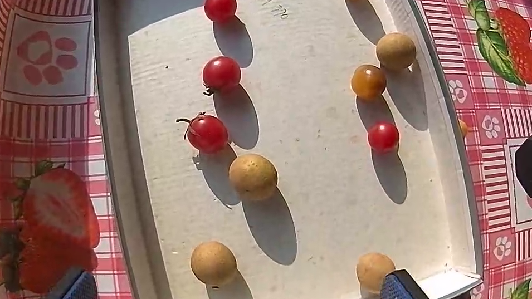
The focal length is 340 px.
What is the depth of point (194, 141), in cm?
19.4
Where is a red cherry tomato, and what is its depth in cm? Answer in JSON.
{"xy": [206, 132], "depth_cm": 19.2}
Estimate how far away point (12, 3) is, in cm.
18.4
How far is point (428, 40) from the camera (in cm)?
17.9
